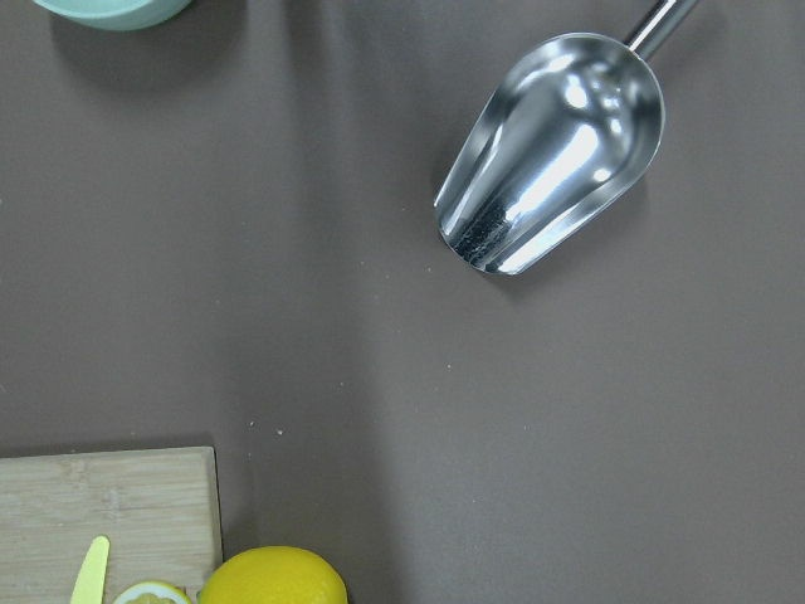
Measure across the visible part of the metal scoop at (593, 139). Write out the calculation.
Actual size ~ 9.8 cm
Opposite edges: (504, 76), (642, 174)
Size in the image = sqrt((642 - 504)**2 + (174 - 76)**2) = 169 px
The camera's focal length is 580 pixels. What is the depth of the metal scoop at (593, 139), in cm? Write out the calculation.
Depth = focal length * actual size / size in the image = 580 * 9.8 / 169 = 33.6 cm
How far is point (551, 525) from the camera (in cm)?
37.0
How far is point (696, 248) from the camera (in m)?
0.37
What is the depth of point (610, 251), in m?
0.37
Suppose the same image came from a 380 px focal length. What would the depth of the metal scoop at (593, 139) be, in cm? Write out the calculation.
Depth = focal length * actual size / size in the image = 380 * 9.8 / 169 = 22.0 cm
